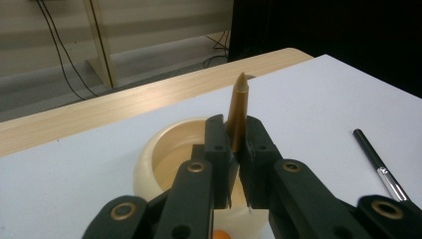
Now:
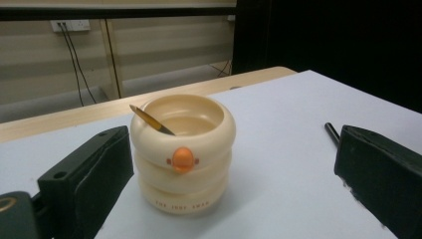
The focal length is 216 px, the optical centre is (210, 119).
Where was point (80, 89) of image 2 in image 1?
[62, 64]
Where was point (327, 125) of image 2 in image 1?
[358, 133]
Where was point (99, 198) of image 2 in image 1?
on the gripper
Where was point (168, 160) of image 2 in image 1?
out of view
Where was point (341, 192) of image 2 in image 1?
hidden
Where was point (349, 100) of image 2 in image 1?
[375, 94]
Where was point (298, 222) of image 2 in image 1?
out of view
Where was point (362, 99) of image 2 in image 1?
[389, 93]
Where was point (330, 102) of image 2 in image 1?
[355, 97]
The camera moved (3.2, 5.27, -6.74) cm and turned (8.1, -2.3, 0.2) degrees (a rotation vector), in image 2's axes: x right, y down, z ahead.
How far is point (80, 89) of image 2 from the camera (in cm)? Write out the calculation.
Match in image 1: (62, 64)
Lens distortion: small
Without the rotation = (62, 64) rotated by (-8.1, 2.3, -0.2) degrees = (78, 97)
Shift in y = 97 - 89 = 8 px, too small to triangulate
Depth: about 129.2 cm
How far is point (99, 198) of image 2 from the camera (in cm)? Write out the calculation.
Match in image 1: it moves with the camera, so can't triangulate
Depth: about 6.7 cm
